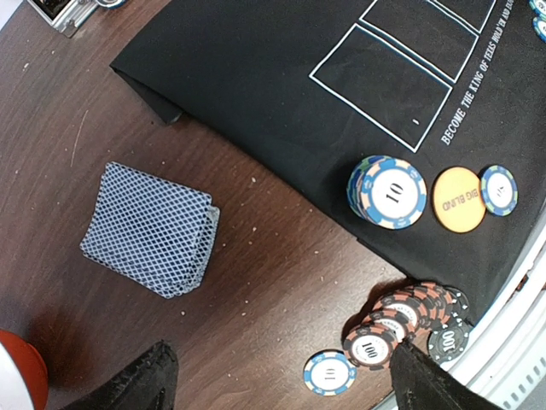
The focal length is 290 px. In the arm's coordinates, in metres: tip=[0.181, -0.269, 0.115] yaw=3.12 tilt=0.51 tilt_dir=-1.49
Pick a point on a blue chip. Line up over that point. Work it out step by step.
Blue chip: at (499, 188)
Going straight down, the gripper lands at: (294, 297)
Error right in the image ≈ 0.162 m
Error up in the image ≈ 0.077 m
Image right, in the arm's axes = (cos(yaw), sin(yaw)) = (cos(3.12), sin(3.12)) = (-1.000, 0.022)
Image up, in the arm's axes = (-sin(yaw), cos(yaw)) = (-0.022, -1.000)
Move = error right * image right + error up * image up = 0.162 * (-1.000, 0.022) + 0.077 * (-0.022, -1.000) = (-0.164, -0.073) m
Target = tip + move = (0.181, -0.269) + (-0.164, -0.073) = (0.017, -0.342) m
Length of the move = sqrt((-0.164)^2 + (-0.073)^2) = 0.180 m
Lined up before moving (within 0.02 m)? 0.180 >= 0.02, so no
